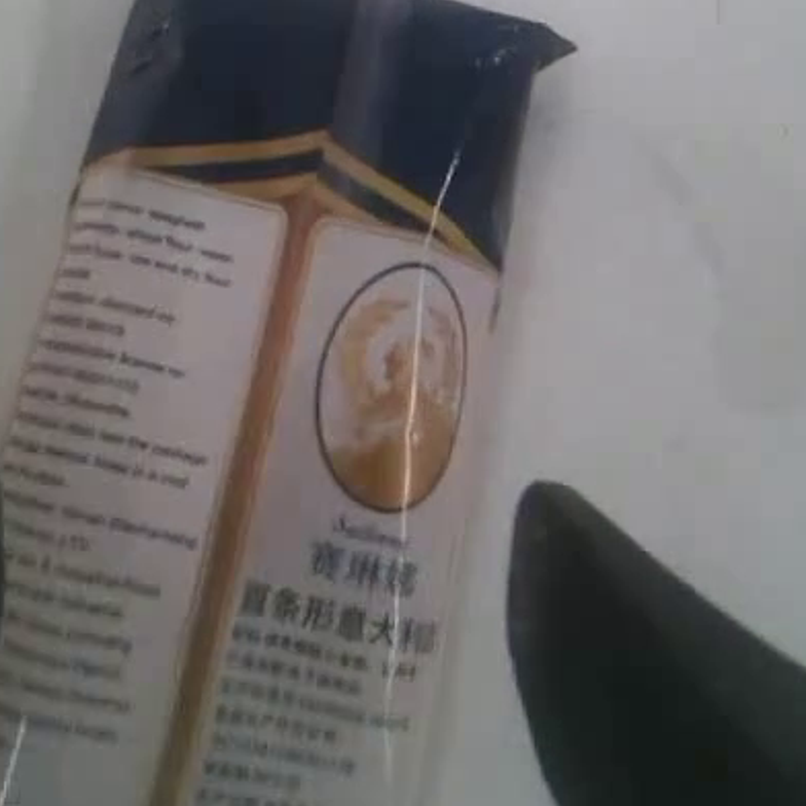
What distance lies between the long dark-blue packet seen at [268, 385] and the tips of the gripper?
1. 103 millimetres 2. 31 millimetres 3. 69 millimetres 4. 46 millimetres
3
